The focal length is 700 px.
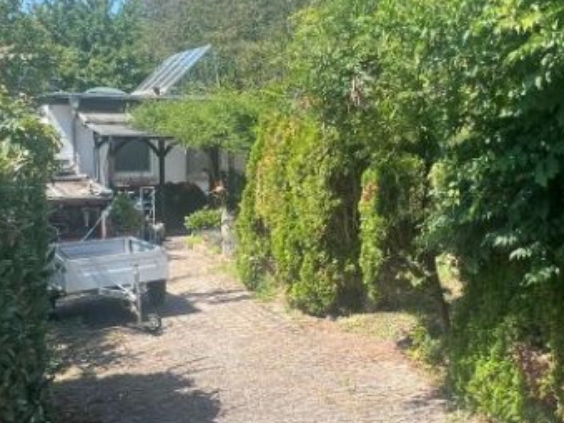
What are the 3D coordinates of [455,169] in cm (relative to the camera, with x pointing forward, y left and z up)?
(501, -128, 31)

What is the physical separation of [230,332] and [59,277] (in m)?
2.48

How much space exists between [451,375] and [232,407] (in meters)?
2.05

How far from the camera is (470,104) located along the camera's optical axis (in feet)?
14.8

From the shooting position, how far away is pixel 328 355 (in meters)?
8.13

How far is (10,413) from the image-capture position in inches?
148

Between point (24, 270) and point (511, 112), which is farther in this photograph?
point (24, 270)

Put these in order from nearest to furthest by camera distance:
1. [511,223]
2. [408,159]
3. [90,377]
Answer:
[511,223]
[408,159]
[90,377]

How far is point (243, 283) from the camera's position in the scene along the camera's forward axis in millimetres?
13204

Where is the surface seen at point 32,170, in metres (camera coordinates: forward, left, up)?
(7.43, 2.42, 0.42)

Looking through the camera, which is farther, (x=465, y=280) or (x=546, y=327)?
(x=465, y=280)

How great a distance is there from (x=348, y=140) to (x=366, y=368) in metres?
2.44

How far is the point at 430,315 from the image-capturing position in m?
8.29

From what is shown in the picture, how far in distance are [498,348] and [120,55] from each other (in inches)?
1446

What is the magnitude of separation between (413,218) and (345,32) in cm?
251

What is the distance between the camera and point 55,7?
40.7 metres

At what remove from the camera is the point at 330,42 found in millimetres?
6362

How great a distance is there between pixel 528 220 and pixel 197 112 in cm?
1406

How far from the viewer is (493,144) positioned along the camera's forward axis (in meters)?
4.59

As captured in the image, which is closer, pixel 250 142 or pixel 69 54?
pixel 250 142

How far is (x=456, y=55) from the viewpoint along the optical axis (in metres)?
3.86

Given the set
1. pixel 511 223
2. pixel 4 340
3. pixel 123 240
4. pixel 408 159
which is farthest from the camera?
pixel 123 240

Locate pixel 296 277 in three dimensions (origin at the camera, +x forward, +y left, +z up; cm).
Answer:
(1026, -26, -94)
